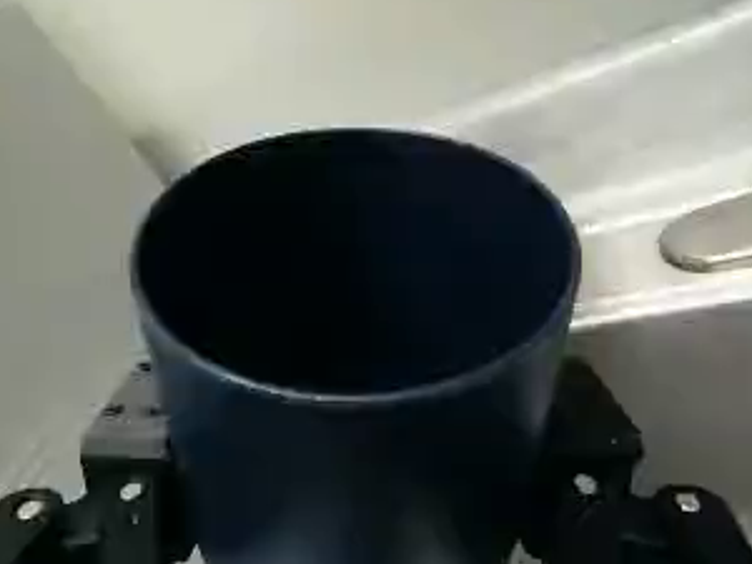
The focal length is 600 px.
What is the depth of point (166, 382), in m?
0.098
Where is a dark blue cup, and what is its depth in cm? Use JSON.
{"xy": [357, 292], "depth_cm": 16.9}
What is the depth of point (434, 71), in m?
0.446
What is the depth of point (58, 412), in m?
0.383
